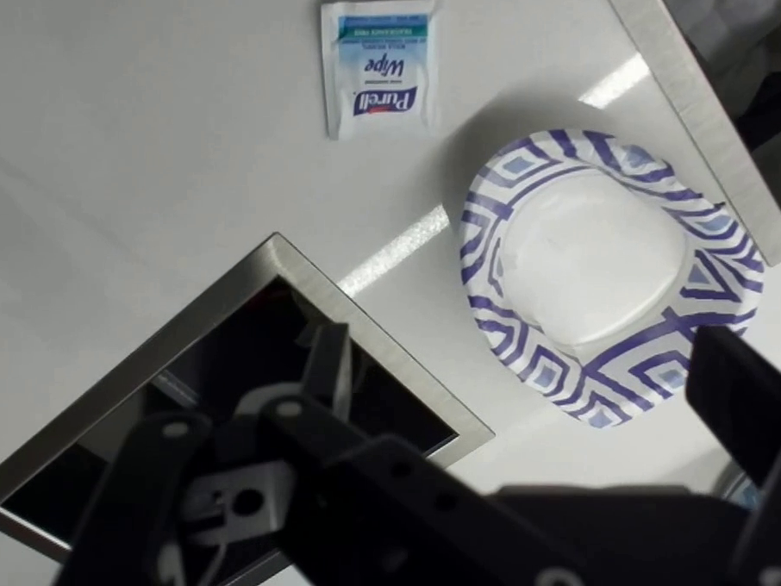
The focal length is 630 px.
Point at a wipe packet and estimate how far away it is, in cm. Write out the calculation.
Location: (384, 65)
Edges: (322, 71), (436, 63)
Size in pixels = sqrt((436 - 322)**2 + (71 - 63)**2) = 114 px
Physical size ~ 5.0 cm
Distance = focal length * physical size / size in pixels = 630 * 5.0 / 114 = 27.6 cm
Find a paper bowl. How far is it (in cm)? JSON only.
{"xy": [592, 259], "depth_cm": 33.2}
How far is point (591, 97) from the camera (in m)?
0.29
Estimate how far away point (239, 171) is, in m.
0.30
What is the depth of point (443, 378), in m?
0.37
